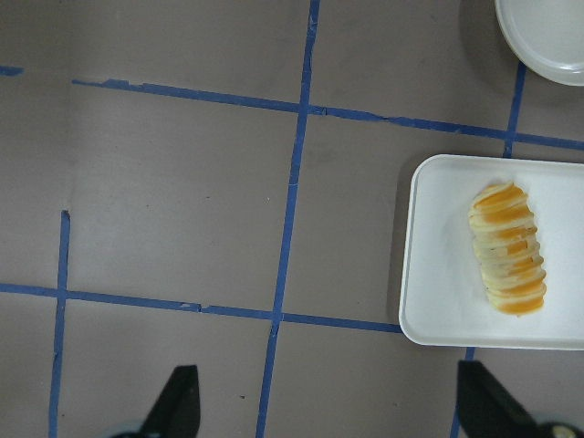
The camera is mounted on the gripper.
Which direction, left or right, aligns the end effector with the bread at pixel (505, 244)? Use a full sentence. To line up with the bread at pixel (505, 244), the gripper must shift right.
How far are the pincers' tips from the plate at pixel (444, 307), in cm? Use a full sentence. The plate at pixel (444, 307) is located 37.9 cm from the end effector's fingertips.
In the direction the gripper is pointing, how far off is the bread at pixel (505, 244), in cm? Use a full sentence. Along the tool axis, the bread at pixel (505, 244) sits beyond the tool tip by 29.6 cm.
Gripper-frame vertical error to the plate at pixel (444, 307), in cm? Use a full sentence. For the arm to point straight at the plate at pixel (444, 307), its up/down shift in the gripper's frame is 8.4 cm down.
